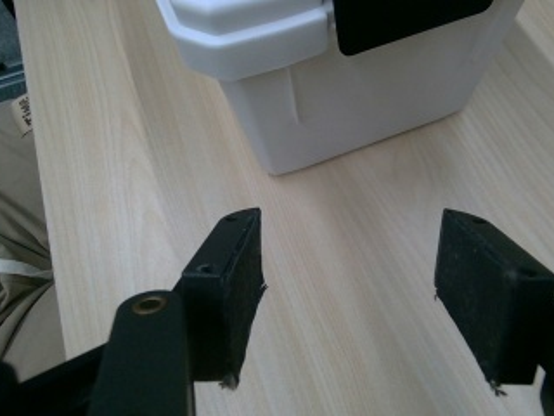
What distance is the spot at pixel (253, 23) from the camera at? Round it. 0.13 m
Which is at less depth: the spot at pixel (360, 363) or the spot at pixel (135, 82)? the spot at pixel (360, 363)
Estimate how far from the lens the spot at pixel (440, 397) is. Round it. 0.20 m
